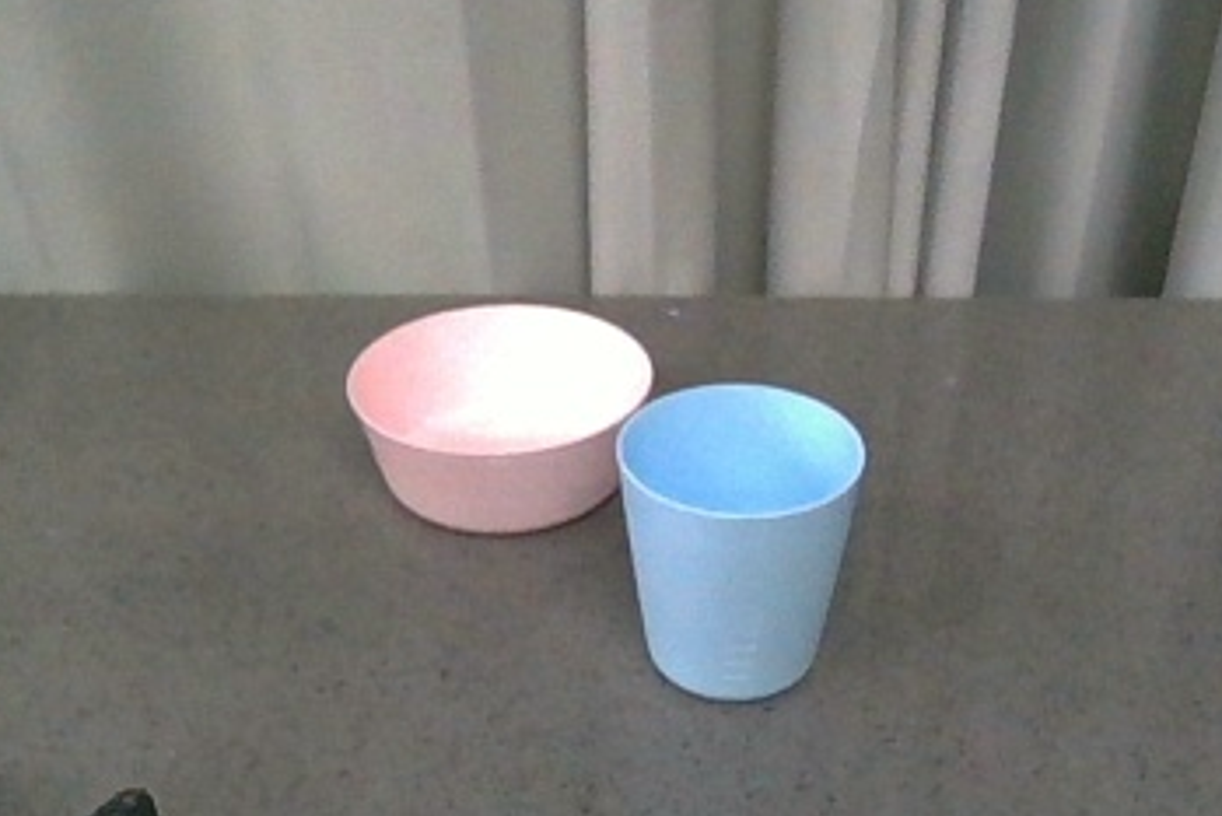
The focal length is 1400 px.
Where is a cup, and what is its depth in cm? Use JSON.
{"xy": [744, 474], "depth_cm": 47.7}
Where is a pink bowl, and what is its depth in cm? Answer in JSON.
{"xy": [495, 408], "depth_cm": 60.9}
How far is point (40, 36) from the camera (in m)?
0.67
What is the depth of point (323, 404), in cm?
62.9
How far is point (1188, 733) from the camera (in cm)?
44.8
